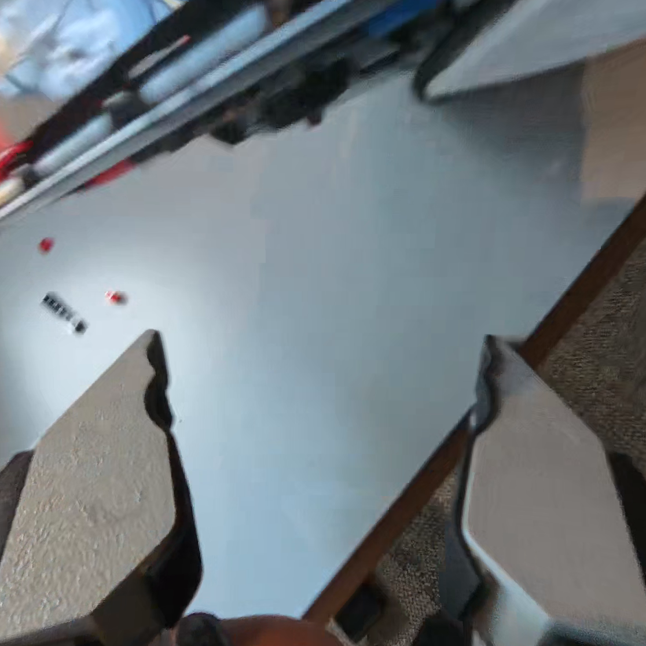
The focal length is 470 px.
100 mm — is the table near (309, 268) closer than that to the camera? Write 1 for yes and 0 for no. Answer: 0
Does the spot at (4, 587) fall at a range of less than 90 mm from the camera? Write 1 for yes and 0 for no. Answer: 1
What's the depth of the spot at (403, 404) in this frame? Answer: About 158 mm.
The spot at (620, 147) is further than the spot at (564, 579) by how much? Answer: Close to 94 mm.
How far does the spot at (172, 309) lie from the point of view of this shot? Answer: Looks like 234 mm.
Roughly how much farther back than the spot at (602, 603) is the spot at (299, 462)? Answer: Looks like 110 mm.
